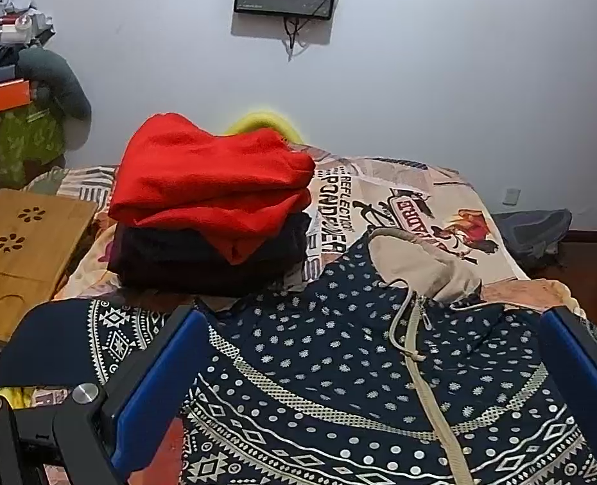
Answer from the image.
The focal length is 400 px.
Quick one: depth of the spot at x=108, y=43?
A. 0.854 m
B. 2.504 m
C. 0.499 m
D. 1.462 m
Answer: D
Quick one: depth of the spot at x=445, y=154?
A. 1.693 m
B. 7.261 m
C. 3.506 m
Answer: A
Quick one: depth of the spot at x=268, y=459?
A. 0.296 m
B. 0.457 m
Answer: A
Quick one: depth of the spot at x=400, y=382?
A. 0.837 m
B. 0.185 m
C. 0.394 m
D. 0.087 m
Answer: C
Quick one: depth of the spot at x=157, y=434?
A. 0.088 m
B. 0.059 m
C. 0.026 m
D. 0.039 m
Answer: A
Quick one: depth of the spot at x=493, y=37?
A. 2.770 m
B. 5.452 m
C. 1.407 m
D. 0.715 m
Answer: C
